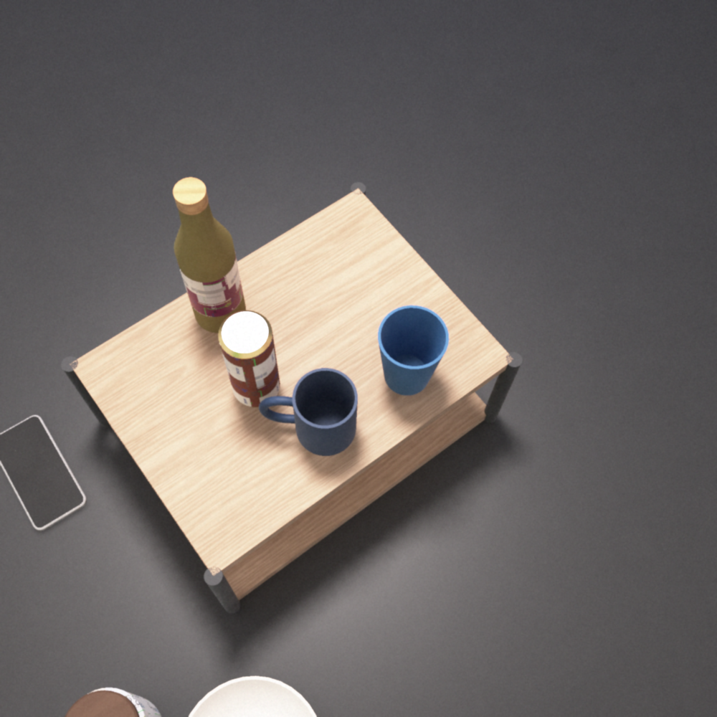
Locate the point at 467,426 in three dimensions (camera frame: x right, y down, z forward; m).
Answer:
(0.142, 0.088, 1.125)

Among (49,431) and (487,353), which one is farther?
(49,431)

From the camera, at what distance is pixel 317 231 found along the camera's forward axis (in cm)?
105.9

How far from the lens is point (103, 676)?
39.44 inches

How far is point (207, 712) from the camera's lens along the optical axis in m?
0.964

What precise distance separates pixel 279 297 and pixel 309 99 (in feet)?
1.607

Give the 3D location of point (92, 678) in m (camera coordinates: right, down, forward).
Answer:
(-0.306, 0.369, 1.001)

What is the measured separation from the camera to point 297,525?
1.065m

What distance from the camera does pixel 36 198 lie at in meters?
1.281

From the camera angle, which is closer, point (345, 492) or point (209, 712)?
point (209, 712)

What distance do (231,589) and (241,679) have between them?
0.343 ft

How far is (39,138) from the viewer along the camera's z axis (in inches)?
52.27

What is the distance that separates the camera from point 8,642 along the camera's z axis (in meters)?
1.016

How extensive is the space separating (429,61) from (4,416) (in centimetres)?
85.0

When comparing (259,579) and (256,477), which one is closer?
(256,477)

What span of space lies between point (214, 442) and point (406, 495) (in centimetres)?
28.2

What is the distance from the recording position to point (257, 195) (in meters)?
1.292
